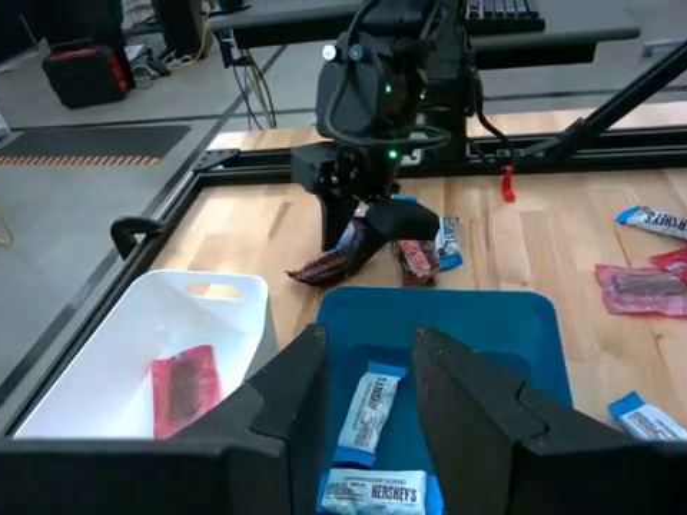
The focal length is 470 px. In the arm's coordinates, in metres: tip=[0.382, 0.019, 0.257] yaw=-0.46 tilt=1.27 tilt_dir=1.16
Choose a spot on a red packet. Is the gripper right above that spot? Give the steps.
Red packet: at (186, 379)
Going straight down, the gripper lands: below the picture
Error right in the picture ≈ -0.179 m
Error up in the picture ≈ 0.196 m
Picture right, in the arm's axes = (cos(yaw), sin(yaw)) = (cos(-0.46), sin(-0.46)) = (0.896, -0.444)
Picture up, in the arm's axes = (-sin(yaw), cos(yaw)) = (0.444, 0.896)
Move = error right * picture right + error up * picture up = -0.179 * (0.896, -0.444) + 0.196 * (0.444, 0.896) = (-0.073, 0.255) m
Goal = tip + move = (0.382, 0.019) + (-0.073, 0.255) = (0.309, 0.274) m
Length of the move = sqrt((-0.073)^2 + 0.255^2) = 0.265 m
Lined up (within 0.02 m)? 0.265 >= 0.02, so no
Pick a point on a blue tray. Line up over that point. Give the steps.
Blue tray: at (501, 322)
Going straight down, the gripper lands: below the picture
Error right in the picture ≈ 0.104 m
Error up in the picture ≈ 0.201 m
Picture right, in the arm's axes = (cos(yaw), sin(yaw)) = (cos(-0.46), sin(-0.46)) = (0.896, -0.444)
Picture up, in the arm's axes = (-sin(yaw), cos(yaw)) = (0.444, 0.896)
Move = error right * picture right + error up * picture up = 0.104 * (0.896, -0.444) + 0.201 * (0.444, 0.896) = (0.182, 0.134) m
Goal = tip + move = (0.382, 0.019) + (0.182, 0.134) = (0.564, 0.153) m
Length of the move = sqrt(0.182^2 + 0.134^2) = 0.226 m
Lined up before the move (within 0.02 m)? 0.226 >= 0.02, so no
